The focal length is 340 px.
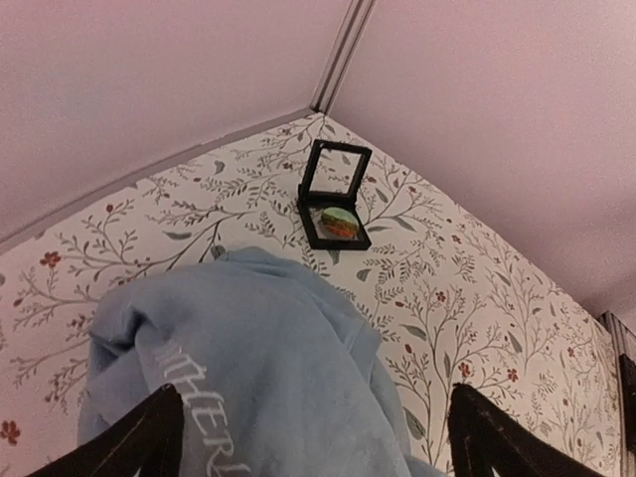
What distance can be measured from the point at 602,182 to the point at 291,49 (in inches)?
21.71

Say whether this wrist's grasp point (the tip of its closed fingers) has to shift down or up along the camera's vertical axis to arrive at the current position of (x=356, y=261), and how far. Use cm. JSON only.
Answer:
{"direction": "up", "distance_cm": 2.3}

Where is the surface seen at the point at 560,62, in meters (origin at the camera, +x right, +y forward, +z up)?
(0.384, 0.386, 0.268)

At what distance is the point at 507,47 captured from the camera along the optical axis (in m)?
0.42

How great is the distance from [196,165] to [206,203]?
0.07 m

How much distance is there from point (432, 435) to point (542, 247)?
46.1 cm

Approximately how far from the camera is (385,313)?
0.32 metres

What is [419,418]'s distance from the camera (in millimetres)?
247

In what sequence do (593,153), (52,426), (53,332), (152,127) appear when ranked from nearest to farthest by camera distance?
(52,426), (53,332), (152,127), (593,153)

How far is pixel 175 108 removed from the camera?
1.118 feet

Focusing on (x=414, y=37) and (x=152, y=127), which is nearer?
(x=152, y=127)

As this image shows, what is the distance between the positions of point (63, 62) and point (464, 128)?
0.57 m

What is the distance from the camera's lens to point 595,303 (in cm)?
50.9

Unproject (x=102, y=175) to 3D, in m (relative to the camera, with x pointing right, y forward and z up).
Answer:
(-0.221, 0.303, 0.061)

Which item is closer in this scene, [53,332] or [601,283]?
[53,332]

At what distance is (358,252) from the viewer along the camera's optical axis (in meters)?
0.36

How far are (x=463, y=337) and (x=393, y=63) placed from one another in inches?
18.31

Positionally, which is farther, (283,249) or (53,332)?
(283,249)

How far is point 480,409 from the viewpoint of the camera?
0.242 ft

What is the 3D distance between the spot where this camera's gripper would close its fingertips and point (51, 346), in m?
0.21

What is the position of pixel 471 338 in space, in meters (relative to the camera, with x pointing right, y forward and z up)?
(0.171, 0.331, -0.114)

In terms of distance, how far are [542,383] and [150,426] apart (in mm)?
420

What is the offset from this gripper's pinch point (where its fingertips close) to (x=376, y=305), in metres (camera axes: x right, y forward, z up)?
(0.059, 0.226, -0.018)

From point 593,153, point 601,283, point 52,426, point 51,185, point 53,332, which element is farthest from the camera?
point 601,283

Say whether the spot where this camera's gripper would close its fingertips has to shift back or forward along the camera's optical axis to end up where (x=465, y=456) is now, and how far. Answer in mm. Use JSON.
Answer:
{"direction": "back", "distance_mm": 17}

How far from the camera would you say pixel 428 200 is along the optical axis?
0.50 m

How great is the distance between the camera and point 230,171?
38.4cm
